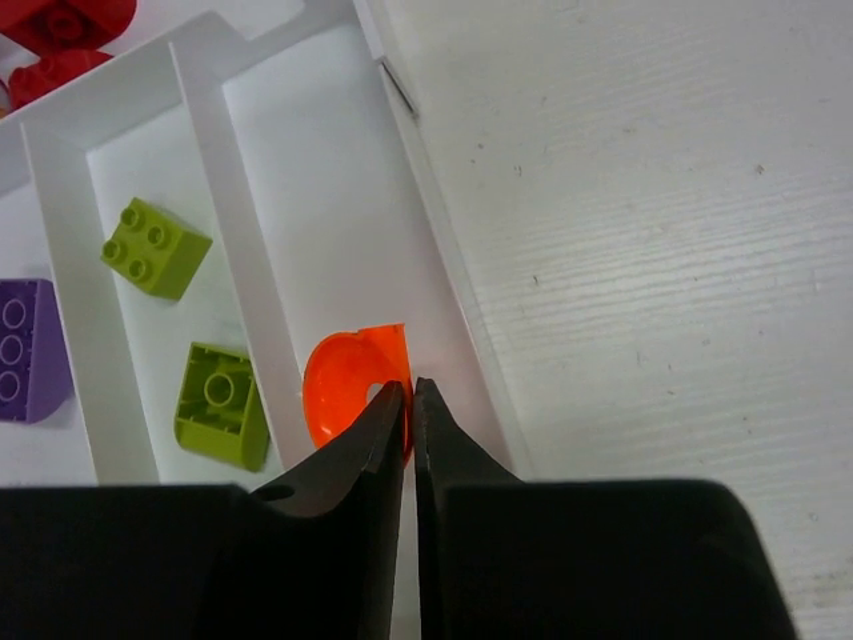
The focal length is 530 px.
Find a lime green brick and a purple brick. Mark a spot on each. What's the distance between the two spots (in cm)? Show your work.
Lime green brick: at (220, 420), depth: about 20.6 cm
Purple brick: at (36, 386), depth: about 22.6 cm
Gap across the image: about 8.9 cm
Depth gap = 22.6 - 20.6 = 2.0 cm
Distance = sqrt(gap across the image^2 + depth gap^2) = sqrt(8.9^2 + 2.0^2) = 9.1 cm
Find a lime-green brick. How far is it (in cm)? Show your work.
Location: (152, 250)
Edges: (134, 284), (172, 219)
Size in the image = sqrt((172 - 134)^2 + (284 - 219)^2) = 75 px
True size: about 3.1 cm
Distance from the camera = focal length * true size / size in the image = 530 * 3.1 / 75 = 21.9 cm
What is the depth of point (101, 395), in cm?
21.8
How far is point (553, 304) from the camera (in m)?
0.199
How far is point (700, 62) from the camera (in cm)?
19.5
